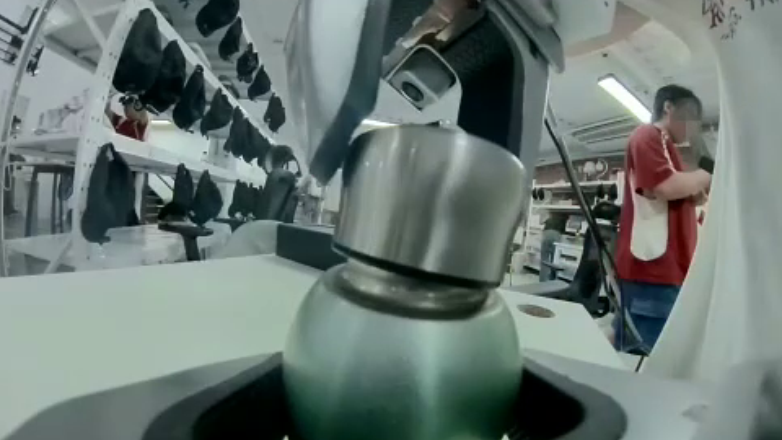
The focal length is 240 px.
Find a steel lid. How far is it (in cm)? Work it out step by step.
Position in the image: (426, 198)
Edges: (413, 275), (450, 126)
Apparent span = √((450 - 413)² + (275 - 126)²) = 154 px
Real span ≈ 4.0 cm
Depth = focal length × real span / apparent span = 240 × 4.0 / 154 = 6.2 cm
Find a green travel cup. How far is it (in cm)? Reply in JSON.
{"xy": [395, 391], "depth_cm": 5.7}
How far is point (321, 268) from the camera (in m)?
0.437
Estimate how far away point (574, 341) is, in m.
0.245
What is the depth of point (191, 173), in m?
0.884
